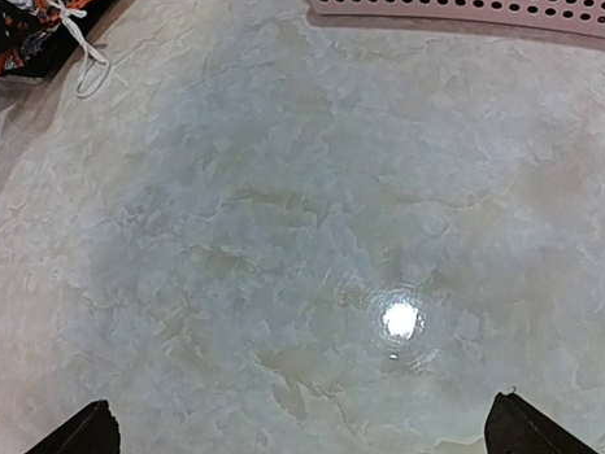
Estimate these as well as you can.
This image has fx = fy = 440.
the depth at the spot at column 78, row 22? 46.7 centimeters
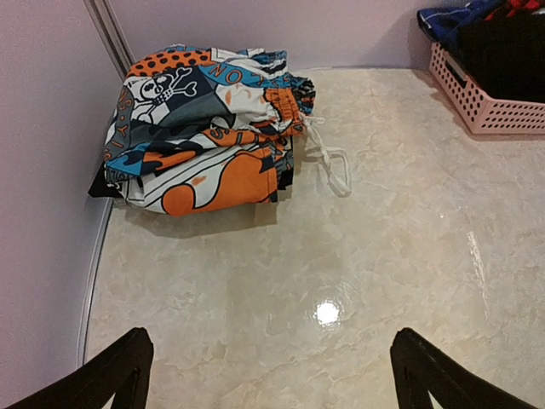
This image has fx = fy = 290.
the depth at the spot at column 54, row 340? 26.2 centimeters
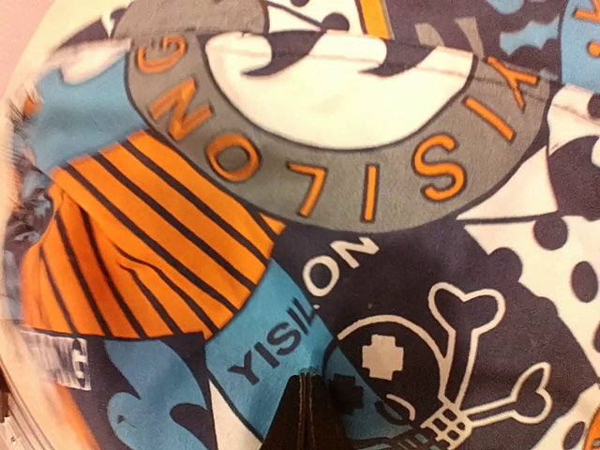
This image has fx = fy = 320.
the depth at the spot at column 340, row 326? 9.8 centimeters
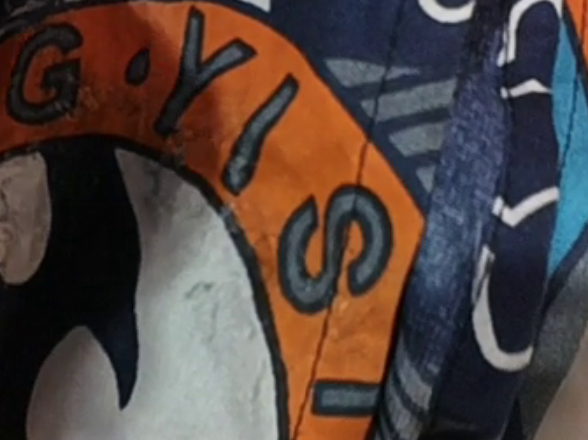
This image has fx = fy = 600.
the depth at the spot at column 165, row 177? 10.2 centimeters
